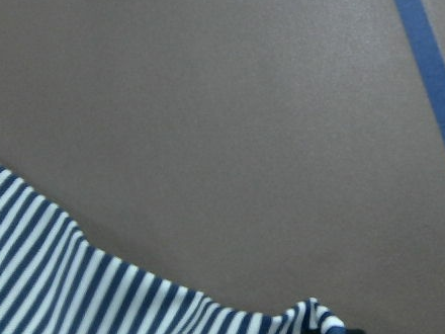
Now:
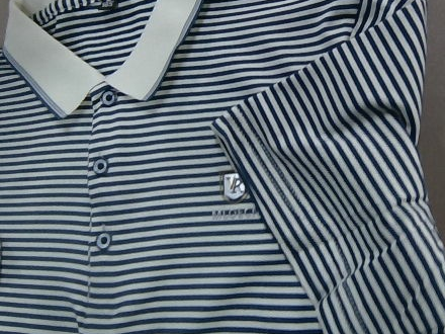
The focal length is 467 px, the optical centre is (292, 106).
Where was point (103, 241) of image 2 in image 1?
out of view
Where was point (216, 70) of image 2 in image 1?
out of view
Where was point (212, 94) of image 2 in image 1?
out of view
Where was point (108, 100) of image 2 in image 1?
out of view
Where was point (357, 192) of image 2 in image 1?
out of view
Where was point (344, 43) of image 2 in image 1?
out of view
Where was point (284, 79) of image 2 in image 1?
out of view
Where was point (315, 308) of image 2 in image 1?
out of view
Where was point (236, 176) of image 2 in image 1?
out of view
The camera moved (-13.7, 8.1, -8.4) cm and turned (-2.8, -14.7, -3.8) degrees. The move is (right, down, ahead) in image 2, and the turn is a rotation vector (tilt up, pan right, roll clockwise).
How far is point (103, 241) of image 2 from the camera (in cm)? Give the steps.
In image 1: out of view, so can't triangulate
Depth by eye ≈ 30.9 cm
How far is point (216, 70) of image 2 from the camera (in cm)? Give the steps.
In image 1: out of view, so can't triangulate
Depth by eye ≈ 32.0 cm
